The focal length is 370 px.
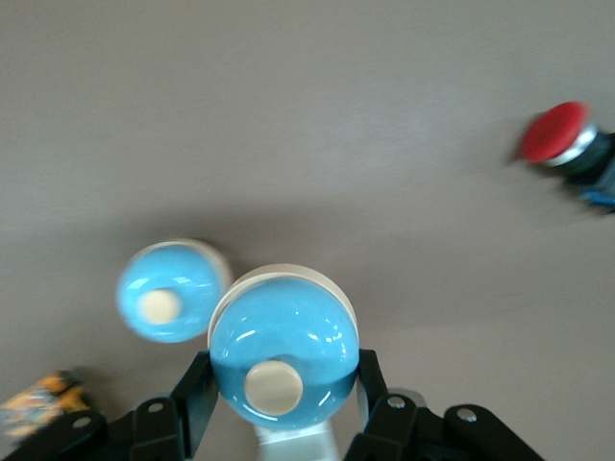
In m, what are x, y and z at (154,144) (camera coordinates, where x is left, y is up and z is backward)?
(0.096, 0.054, -0.230)

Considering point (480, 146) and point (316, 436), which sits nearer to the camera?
point (316, 436)

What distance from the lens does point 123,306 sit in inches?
8.23

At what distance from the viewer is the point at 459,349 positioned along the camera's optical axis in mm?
247

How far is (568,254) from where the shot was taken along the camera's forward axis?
23.9 centimetres

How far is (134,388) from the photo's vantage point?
0.250 metres

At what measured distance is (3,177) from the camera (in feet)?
0.758

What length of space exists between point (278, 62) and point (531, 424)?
0.963 ft

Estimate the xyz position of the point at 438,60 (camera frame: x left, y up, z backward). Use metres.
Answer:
(-0.078, 0.103, -0.223)

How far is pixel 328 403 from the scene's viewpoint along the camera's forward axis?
12.7 centimetres

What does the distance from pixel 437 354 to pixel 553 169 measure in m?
0.140

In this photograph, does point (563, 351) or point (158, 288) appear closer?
point (158, 288)

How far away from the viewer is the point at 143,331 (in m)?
0.209

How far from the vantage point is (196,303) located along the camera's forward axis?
20.9cm

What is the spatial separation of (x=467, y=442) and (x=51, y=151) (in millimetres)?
264

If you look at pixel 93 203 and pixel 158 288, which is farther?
pixel 93 203

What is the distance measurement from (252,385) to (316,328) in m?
0.027

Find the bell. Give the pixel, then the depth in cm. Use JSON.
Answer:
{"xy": [284, 350], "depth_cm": 12.1}
